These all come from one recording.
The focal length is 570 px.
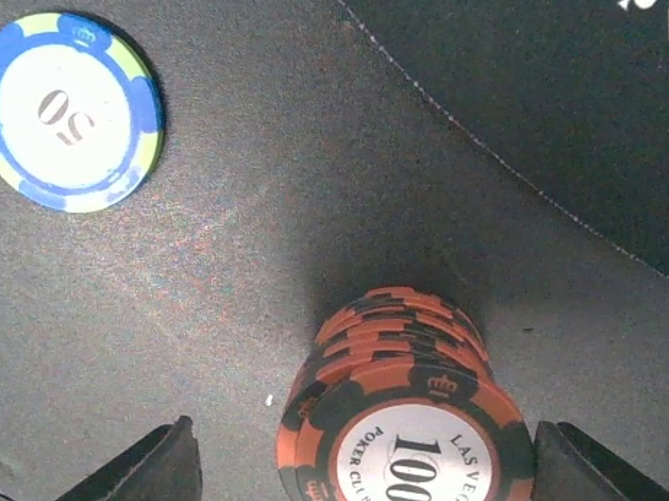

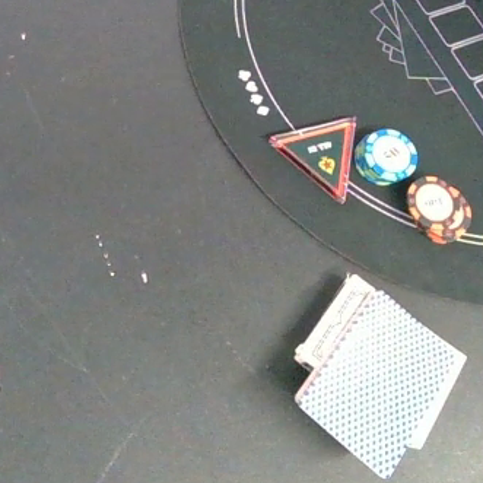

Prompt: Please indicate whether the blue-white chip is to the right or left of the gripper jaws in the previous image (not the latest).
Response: left

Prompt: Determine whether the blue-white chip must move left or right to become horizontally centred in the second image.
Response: left

